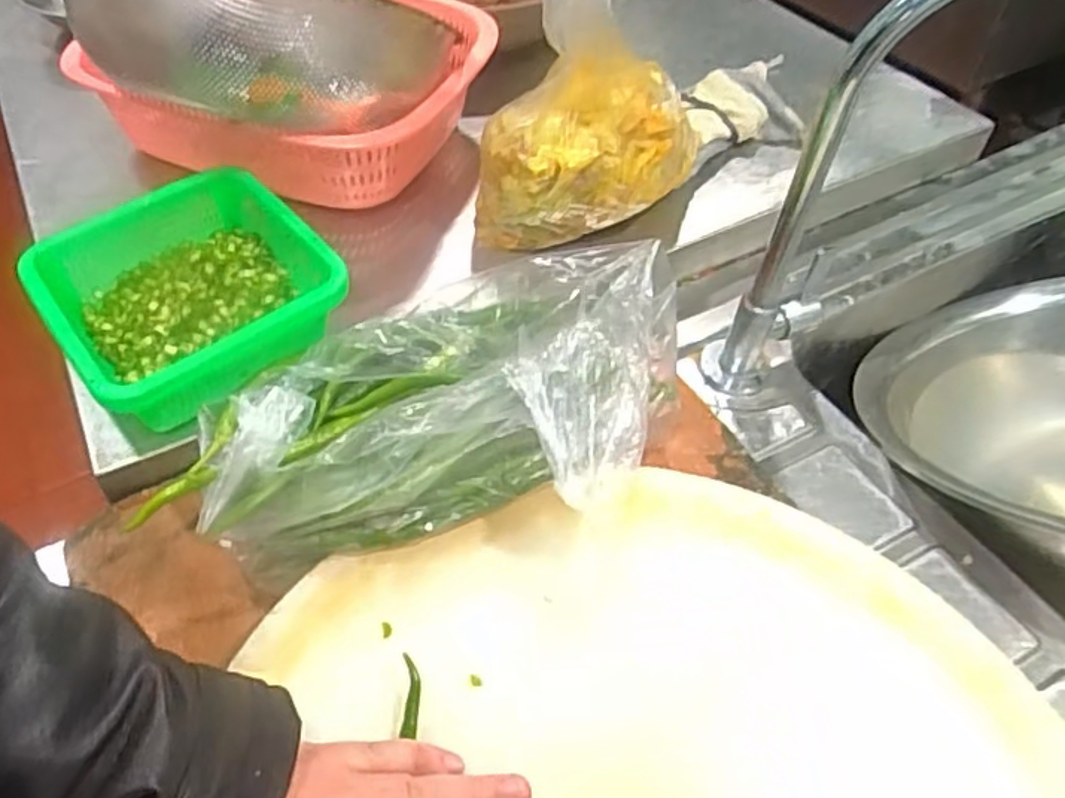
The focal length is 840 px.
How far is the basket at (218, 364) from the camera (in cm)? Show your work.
Edge pixels: (69, 365), (301, 218)
Real size ≈ 18.7 cm
Apparent size = sqrt((301 - 69)^2 + (365 - 218)^2) = 275 px
Distance from the camera = focal length * real size / apparent size = 840 * 18.7 / 275 = 57.1 cm
